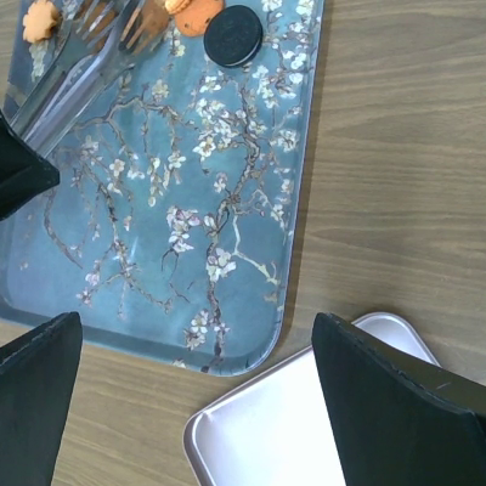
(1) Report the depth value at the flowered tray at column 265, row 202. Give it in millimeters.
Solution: 349
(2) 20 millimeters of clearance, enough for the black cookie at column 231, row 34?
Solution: No.
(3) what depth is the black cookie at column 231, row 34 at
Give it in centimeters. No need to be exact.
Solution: 36
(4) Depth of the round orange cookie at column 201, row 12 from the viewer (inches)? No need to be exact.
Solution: 15
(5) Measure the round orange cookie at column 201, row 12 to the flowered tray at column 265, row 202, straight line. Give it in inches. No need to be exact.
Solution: 7
